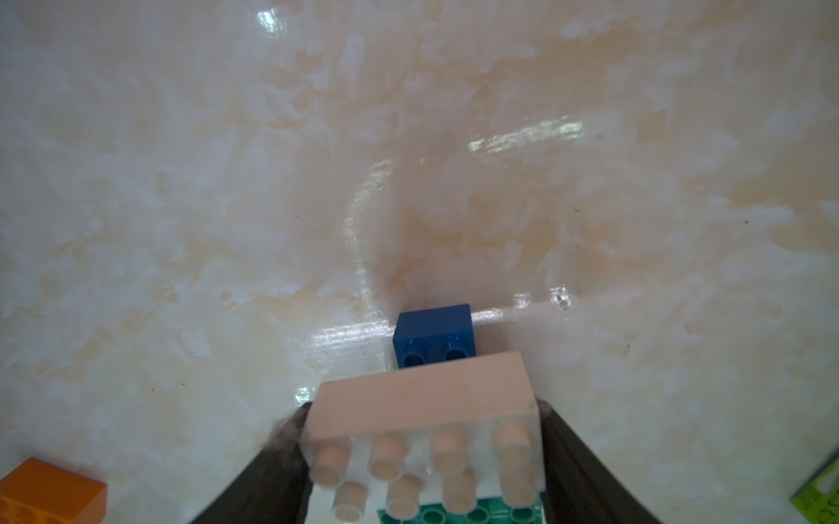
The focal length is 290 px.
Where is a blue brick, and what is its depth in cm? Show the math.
Position in the image: (432, 335)
Edge pixels: (393, 341), (472, 330)
Size in pixels = √((472 - 393)² + (341 - 330)²) = 80 px
Physical size ≈ 3.1 cm
Distance from the camera = focal length × physical size / size in pixels = 290 × 3.1 / 80 = 11.2 cm
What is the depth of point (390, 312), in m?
0.133
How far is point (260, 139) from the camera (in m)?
0.115
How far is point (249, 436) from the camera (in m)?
0.162
